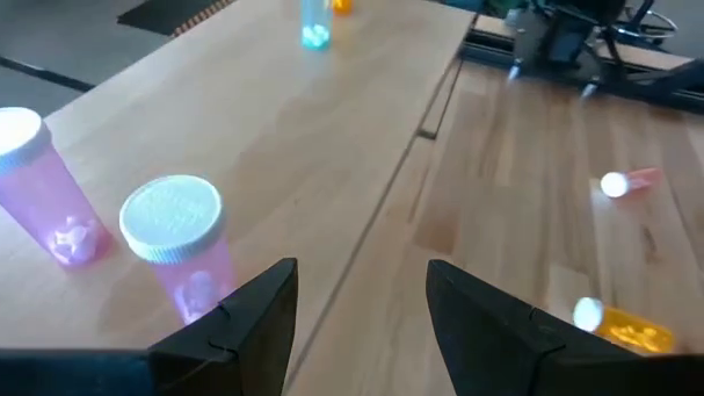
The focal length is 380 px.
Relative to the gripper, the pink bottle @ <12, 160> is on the left.
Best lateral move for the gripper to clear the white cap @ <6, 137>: right.
